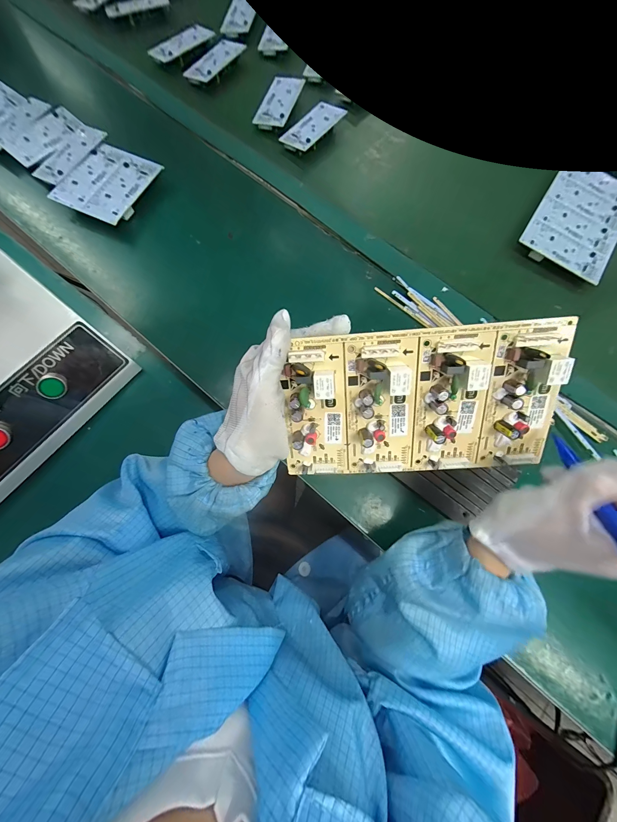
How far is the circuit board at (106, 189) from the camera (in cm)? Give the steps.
Endpoints: (48, 197), (163, 168)
True size ≈ 17.6 cm
Size in the image = √((163 − 48)² + (197 − 168)²) = 119 px
Focal length ≈ 290 px
Depth = focal length × true size / size in the image = 290 × 17.6 / 119 = 42.9 cm
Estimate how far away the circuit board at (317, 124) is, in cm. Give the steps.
Endpoints: (288, 149), (337, 106)
True size ≈ 10.9 cm
Size in the image = √((337 − 288)² + (149 − 106)²) = 65 px
Depth = focal length × true size / size in the image = 290 × 10.9 / 65 = 48.6 cm
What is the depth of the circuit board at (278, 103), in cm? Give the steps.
Endpoints: (291, 77), (264, 130)
True size ≈ 10.1 cm
Size in the image = √((291 − 264)² + (130 − 77)²) = 59 px
Depth = focal length × true size / size in the image = 290 × 10.1 / 59 = 49.6 cm
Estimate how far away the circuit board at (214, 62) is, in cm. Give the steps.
Endpoints: (191, 83), (238, 42)
True size ≈ 11.2 cm
Size in the image = √((238 − 191)² + (83 − 42)²) = 62 px
Depth = focal length × true size / size in the image = 290 × 11.2 / 62 = 52.4 cm
